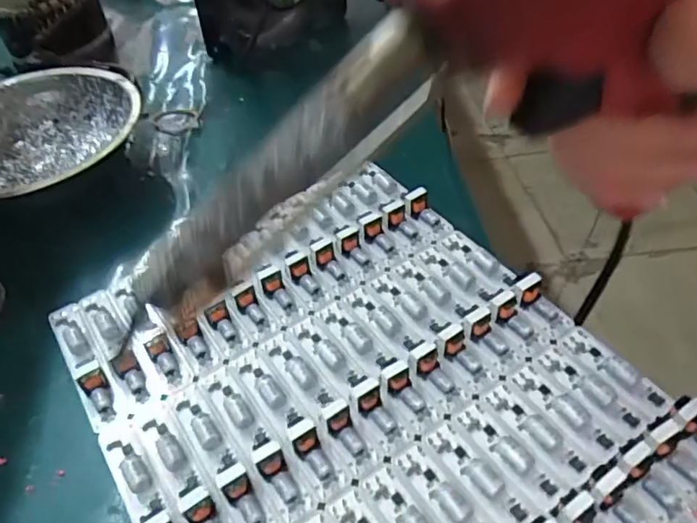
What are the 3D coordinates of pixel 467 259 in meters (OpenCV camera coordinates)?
(0.058, -0.001, 0.285)

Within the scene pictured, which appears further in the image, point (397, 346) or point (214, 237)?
point (397, 346)

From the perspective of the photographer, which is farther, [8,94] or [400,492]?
[8,94]

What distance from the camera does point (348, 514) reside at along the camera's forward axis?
206mm

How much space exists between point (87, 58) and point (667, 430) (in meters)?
0.476

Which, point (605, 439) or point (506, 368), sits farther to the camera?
point (506, 368)

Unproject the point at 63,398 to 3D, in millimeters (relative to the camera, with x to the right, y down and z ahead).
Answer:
(-124, 60, 242)

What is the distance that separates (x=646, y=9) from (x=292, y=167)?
9.8cm

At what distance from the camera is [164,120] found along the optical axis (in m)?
0.395

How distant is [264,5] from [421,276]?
279 millimetres

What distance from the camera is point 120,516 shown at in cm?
20.9

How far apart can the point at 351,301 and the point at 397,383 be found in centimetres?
5.2

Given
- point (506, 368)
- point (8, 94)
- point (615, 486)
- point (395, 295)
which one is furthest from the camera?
point (8, 94)

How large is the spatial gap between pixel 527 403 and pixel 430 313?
0.056m

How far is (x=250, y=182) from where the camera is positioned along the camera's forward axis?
4.95 inches

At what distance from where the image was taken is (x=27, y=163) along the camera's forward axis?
1.136 ft

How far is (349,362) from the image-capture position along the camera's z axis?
0.248m

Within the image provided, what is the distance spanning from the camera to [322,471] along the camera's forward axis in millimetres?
212

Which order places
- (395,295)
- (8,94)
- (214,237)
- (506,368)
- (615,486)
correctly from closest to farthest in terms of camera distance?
(214,237) < (615,486) < (506,368) < (395,295) < (8,94)

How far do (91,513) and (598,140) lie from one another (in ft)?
0.723

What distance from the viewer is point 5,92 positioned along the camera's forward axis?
1.206 feet

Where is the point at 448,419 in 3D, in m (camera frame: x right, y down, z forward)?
(0.039, 0.062, 0.230)

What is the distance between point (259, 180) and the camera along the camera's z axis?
0.413 ft
